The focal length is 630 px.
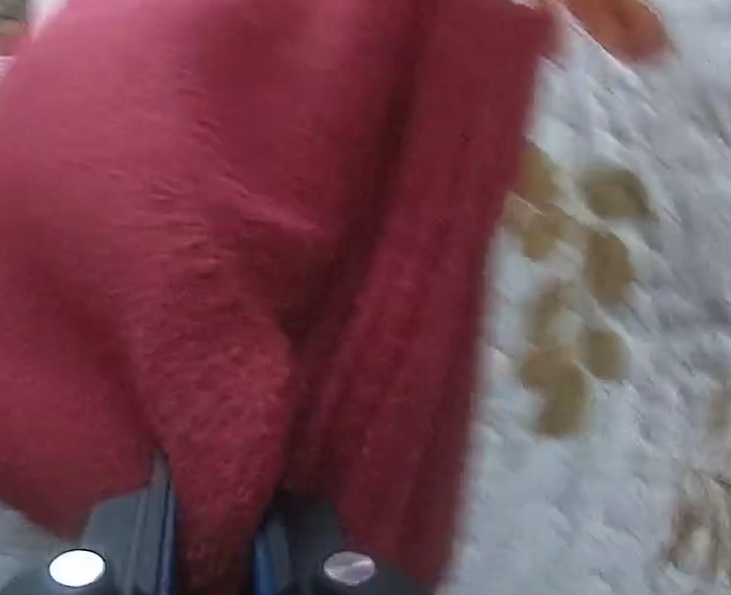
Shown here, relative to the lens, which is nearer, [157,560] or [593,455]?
[157,560]

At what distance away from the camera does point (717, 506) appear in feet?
0.571

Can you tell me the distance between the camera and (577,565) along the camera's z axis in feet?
0.617

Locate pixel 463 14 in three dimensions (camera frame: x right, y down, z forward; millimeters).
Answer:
(37, -93, 194)

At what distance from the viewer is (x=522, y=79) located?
20.4 centimetres

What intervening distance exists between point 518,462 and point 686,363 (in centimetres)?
6.6

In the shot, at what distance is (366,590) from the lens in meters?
0.078

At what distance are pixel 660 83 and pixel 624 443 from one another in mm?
119

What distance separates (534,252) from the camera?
0.664 feet

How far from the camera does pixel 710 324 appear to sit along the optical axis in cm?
18.4

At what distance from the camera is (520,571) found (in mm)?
191

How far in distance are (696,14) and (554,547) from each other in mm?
182

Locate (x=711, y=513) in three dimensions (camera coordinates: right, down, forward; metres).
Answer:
(0.118, 0.068, 0.175)

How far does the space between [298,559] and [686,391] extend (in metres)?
0.156

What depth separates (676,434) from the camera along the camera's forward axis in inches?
7.35

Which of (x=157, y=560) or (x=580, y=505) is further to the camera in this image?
(x=580, y=505)

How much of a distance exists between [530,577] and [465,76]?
0.531ft

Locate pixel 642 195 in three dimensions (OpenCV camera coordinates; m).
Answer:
(0.096, -0.033, 0.197)

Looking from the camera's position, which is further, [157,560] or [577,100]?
[577,100]

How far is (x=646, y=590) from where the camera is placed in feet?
0.584

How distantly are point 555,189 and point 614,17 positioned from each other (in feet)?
0.221
